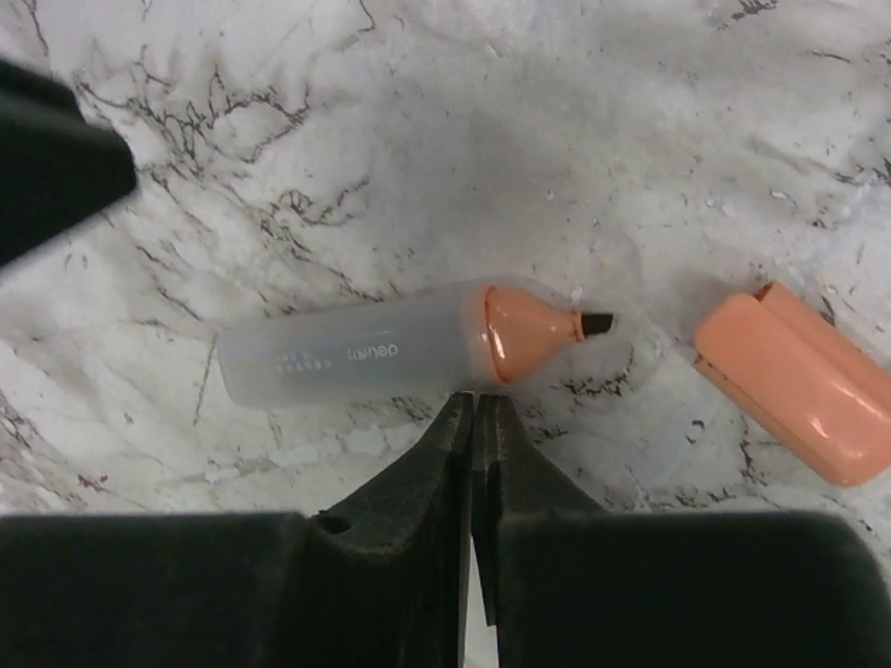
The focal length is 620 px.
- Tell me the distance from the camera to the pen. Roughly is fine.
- 15 cm
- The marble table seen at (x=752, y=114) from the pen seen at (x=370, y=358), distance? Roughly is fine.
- 10 cm
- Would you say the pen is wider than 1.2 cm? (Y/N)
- Y
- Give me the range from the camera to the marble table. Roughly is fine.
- 12 cm
